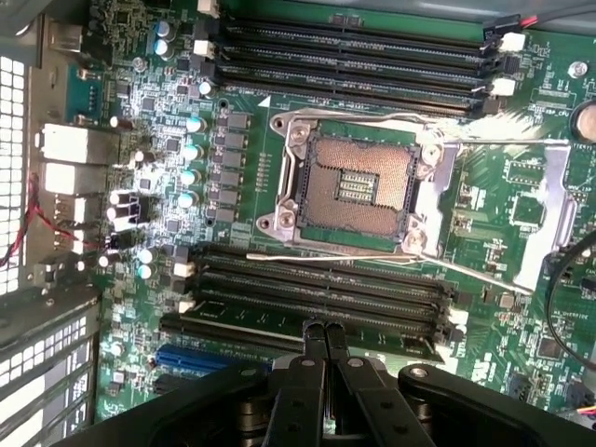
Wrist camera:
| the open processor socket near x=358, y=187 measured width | 8.4 centimetres. |
